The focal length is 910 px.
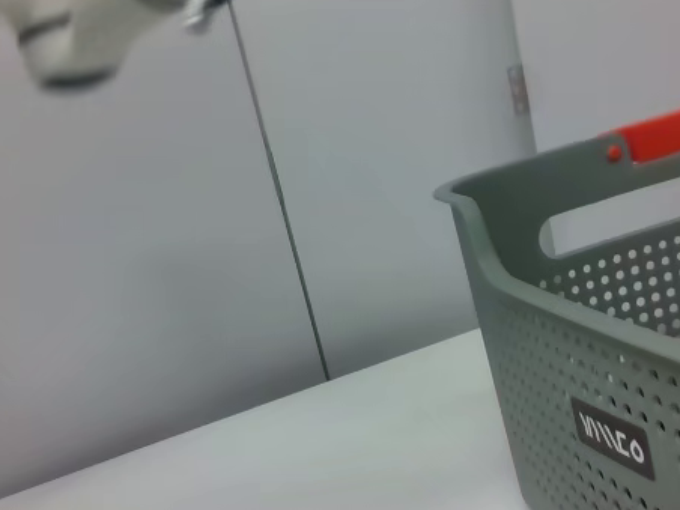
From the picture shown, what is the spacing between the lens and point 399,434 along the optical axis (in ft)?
2.29

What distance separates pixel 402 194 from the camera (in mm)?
885

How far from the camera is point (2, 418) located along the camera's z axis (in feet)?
2.69

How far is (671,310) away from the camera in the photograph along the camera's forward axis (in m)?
0.58

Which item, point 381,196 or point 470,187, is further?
point 381,196

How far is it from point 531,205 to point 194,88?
15.24 inches

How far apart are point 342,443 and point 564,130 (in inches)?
14.18

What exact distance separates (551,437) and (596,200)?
0.559ft

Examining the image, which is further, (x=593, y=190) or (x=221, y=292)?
(x=221, y=292)

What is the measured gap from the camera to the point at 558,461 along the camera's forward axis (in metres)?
0.45

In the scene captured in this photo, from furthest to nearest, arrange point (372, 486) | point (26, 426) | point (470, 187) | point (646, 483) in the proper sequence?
point (26, 426), point (372, 486), point (470, 187), point (646, 483)

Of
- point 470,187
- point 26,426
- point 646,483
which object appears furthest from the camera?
point 26,426

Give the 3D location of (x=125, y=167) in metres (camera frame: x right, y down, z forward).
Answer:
(-0.192, -0.078, 0.816)

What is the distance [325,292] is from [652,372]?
0.57 meters

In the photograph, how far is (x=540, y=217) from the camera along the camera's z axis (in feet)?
1.81

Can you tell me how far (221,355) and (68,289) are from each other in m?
0.15

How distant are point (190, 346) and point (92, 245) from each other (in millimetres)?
131

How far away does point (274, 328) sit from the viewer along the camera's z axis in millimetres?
878

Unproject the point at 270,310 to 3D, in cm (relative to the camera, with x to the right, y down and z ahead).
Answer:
(-6.7, 5.4, 87.4)

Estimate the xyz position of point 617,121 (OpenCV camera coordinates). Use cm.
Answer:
(24.1, -11.6, 80.9)

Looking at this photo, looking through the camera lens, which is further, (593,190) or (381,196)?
(381,196)

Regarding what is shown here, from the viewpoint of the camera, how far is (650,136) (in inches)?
22.22

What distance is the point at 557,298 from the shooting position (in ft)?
1.29
